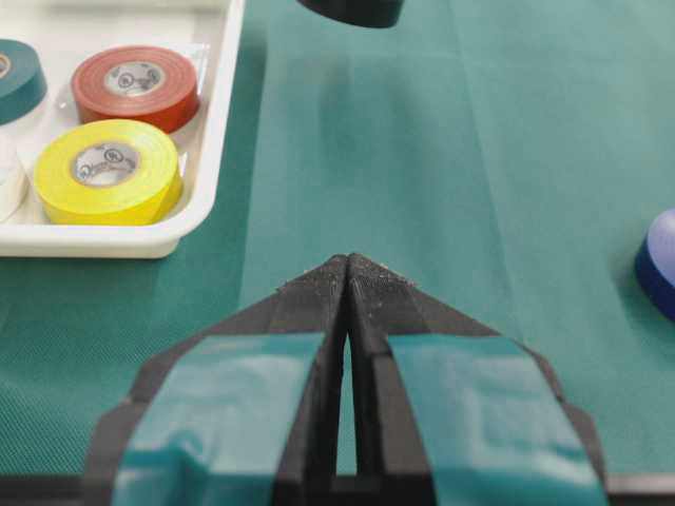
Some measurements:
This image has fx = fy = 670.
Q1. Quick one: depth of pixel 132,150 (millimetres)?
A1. around 325 mm

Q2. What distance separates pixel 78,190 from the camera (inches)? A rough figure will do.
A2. around 12 in

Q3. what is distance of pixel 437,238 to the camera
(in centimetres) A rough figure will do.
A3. around 33 cm

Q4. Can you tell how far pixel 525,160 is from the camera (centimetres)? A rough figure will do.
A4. around 37 cm

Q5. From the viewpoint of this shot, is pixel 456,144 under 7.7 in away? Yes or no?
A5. no

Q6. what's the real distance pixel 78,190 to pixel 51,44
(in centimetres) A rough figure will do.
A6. around 17 cm

